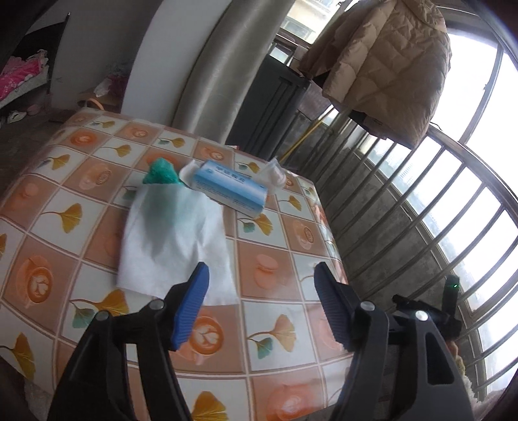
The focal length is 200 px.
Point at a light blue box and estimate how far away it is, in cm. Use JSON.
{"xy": [229, 187], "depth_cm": 32.8}
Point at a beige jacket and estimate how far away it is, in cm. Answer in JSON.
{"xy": [387, 69], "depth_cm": 55.2}
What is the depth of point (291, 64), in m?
1.09
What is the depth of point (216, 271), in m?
0.24
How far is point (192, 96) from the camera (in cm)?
66.5
